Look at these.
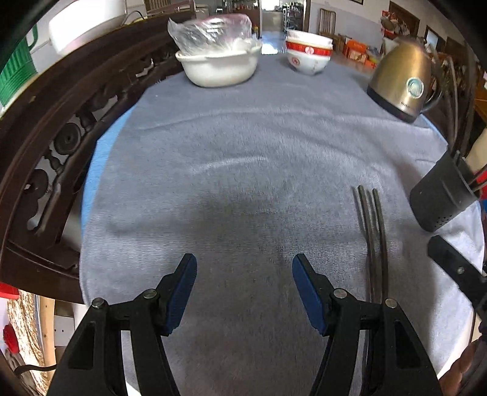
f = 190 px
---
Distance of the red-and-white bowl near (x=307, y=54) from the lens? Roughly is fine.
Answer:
It's about 30 cm away.
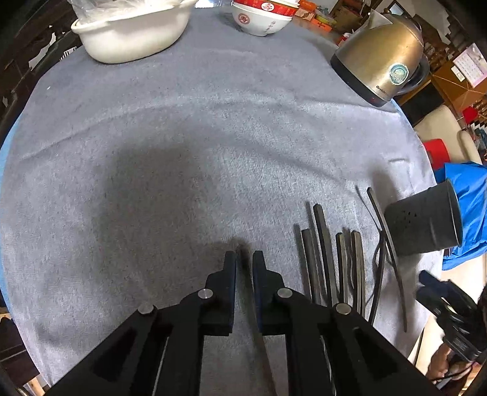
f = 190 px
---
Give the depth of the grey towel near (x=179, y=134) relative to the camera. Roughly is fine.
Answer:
About 14 cm.
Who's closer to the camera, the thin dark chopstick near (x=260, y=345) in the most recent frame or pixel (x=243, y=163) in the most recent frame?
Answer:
That would be the thin dark chopstick near (x=260, y=345) in the most recent frame.
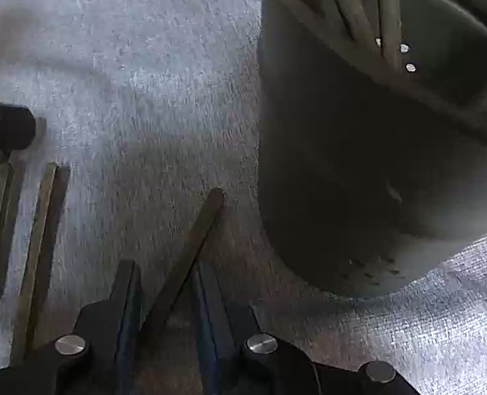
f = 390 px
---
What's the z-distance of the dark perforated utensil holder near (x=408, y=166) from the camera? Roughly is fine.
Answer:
Close to 5 cm.
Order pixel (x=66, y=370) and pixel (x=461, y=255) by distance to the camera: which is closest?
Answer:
Pixel (x=66, y=370).
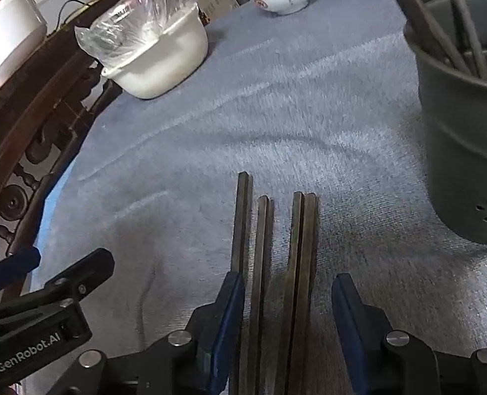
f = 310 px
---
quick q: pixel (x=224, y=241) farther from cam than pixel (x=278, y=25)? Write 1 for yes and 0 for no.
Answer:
0
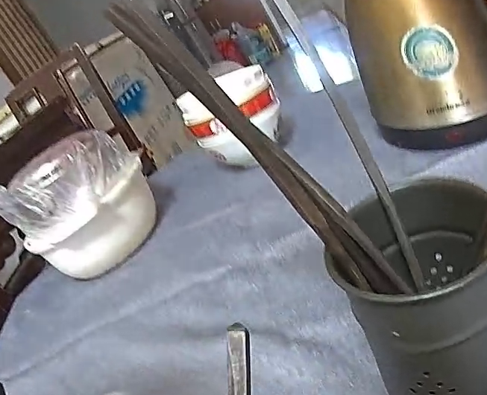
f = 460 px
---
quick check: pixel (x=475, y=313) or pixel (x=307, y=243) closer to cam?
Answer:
That would be pixel (x=475, y=313).
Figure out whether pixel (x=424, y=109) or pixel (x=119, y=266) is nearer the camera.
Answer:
Pixel (x=424, y=109) is in front.
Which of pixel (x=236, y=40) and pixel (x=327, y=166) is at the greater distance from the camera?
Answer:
Looks like pixel (x=236, y=40).
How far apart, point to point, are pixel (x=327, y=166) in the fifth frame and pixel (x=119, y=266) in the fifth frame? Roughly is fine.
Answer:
That's roughly 27 cm.
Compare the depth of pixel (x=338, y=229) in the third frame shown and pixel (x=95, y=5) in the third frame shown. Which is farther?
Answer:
Farther: pixel (x=95, y=5) in the third frame shown
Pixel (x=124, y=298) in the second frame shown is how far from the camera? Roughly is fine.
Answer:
Roughly 9 cm.
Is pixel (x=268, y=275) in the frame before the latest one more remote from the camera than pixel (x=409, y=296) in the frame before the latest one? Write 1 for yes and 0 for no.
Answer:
1
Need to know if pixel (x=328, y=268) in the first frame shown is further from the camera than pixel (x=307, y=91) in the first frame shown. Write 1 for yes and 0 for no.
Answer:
0
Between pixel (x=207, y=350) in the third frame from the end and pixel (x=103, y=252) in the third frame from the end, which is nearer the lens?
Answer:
Pixel (x=207, y=350) in the third frame from the end is nearer the lens.
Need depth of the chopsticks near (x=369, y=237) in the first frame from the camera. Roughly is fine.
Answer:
It's roughly 16 cm from the lens.
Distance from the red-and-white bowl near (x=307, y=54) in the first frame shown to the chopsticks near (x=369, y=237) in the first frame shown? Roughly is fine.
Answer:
Roughly 40 cm.
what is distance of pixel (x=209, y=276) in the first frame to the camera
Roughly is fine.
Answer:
16 cm from the camera.
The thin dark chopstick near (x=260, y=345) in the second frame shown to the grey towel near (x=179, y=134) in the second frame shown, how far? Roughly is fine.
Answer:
Somewhere around 17 cm.
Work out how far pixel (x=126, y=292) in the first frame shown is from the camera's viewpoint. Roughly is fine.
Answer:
15 cm, roughly.
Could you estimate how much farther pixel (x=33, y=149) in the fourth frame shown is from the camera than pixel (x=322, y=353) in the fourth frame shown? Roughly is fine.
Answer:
31 cm more distance.
